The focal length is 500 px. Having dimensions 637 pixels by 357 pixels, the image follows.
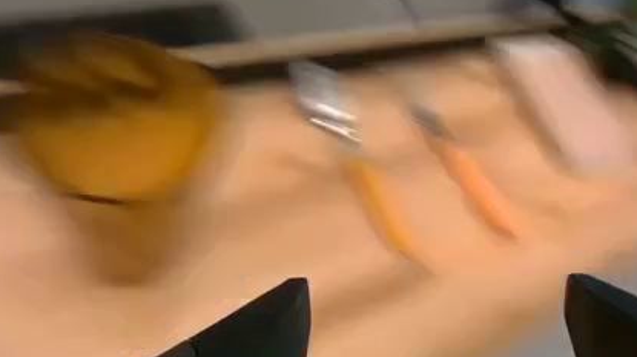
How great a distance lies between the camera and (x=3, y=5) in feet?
5.008

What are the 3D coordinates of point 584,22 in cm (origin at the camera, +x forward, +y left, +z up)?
(67.9, -38.1, 22.6)

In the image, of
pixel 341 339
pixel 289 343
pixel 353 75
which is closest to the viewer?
pixel 289 343

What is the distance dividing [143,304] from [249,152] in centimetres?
15.0

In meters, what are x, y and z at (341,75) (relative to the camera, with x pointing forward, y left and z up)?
(0.512, -0.025, 0.103)

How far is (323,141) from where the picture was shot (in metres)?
0.466

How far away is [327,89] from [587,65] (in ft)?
1.353

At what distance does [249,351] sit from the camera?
7.3cm

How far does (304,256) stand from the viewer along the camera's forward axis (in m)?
0.405

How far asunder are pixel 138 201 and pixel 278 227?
0.145 meters

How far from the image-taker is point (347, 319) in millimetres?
388

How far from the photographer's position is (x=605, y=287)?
0.292 ft

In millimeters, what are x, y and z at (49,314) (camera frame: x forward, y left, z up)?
(340, 170, -88)

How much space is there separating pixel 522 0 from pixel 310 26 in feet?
4.093

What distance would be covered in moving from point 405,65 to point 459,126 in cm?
9.0

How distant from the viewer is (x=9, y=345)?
1.071ft

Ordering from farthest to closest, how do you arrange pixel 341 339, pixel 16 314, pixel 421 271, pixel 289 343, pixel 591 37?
pixel 591 37, pixel 421 271, pixel 341 339, pixel 16 314, pixel 289 343

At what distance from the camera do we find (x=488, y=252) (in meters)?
0.457

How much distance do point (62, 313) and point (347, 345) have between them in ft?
0.639

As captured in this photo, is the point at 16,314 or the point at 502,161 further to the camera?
the point at 502,161

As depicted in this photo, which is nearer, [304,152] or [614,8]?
[304,152]

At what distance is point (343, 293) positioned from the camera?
0.398m

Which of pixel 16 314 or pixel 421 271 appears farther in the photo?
pixel 421 271
